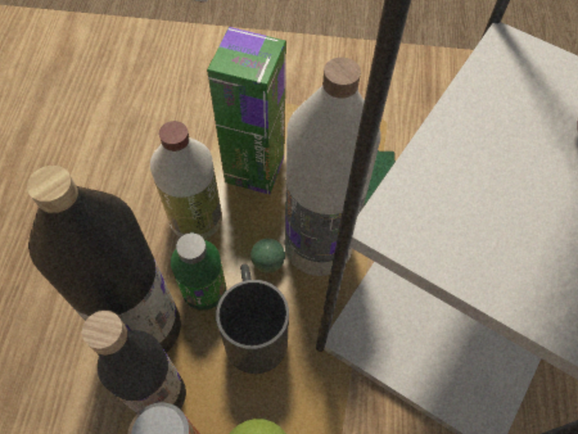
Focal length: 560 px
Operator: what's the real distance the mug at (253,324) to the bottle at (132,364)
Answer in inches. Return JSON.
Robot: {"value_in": 8.5}
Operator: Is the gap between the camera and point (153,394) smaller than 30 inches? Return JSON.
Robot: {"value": true}
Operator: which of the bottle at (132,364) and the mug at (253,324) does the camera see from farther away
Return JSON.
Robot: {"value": "mug"}
